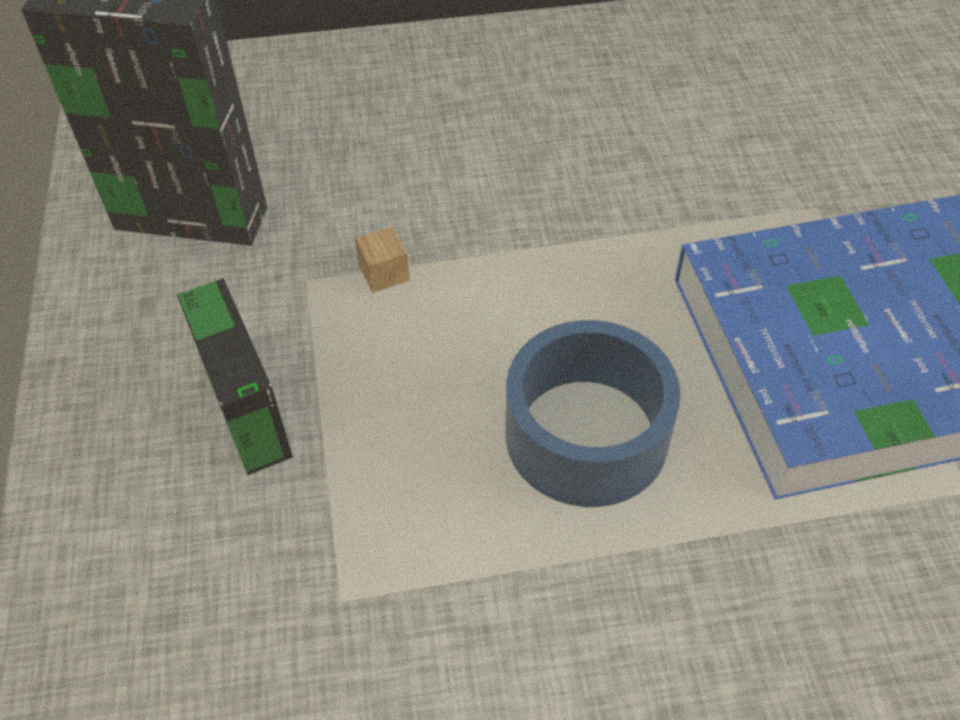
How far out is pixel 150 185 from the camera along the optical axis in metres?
0.655

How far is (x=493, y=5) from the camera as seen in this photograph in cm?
98.8

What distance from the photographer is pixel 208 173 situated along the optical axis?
0.637m

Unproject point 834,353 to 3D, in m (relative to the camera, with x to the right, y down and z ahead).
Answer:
(0.201, -0.004, 0.583)

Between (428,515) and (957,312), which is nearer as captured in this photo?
(428,515)

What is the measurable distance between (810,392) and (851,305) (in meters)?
0.072

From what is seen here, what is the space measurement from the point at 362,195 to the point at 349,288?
0.282 ft

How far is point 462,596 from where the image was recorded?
53.5cm

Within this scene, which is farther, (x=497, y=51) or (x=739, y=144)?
(x=497, y=51)

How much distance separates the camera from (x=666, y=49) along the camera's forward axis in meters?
0.809

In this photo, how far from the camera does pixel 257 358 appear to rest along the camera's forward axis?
54.1 centimetres

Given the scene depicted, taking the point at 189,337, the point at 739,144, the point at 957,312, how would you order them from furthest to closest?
the point at 739,144 > the point at 189,337 > the point at 957,312

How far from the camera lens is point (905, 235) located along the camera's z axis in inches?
25.10

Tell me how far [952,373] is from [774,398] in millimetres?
103

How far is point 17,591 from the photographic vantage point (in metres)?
0.539

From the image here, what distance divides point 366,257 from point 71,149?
0.867 ft

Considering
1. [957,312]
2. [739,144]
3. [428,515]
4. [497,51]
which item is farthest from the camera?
[497,51]

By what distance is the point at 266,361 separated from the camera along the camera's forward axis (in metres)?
0.629

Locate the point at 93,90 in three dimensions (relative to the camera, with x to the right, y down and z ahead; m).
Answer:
(-0.225, -0.157, 0.598)

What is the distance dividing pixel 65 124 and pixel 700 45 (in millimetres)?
491

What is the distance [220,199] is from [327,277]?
8.3 cm

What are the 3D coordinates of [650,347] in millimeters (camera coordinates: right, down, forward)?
(95, -7, 570)

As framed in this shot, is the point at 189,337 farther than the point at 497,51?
No
